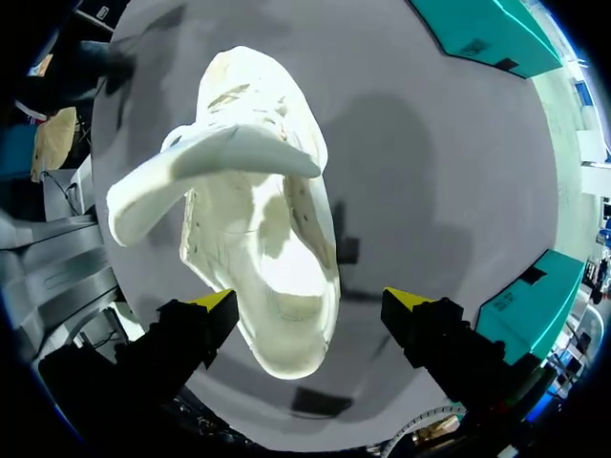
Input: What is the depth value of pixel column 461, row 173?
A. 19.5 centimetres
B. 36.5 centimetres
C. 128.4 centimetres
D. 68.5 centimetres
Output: A.
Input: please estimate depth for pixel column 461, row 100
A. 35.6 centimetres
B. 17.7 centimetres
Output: B.
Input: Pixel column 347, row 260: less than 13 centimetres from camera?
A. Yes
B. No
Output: B.
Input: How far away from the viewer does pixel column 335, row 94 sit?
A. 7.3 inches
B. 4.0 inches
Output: A.
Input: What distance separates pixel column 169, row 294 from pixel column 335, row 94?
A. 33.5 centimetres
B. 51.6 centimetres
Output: A.
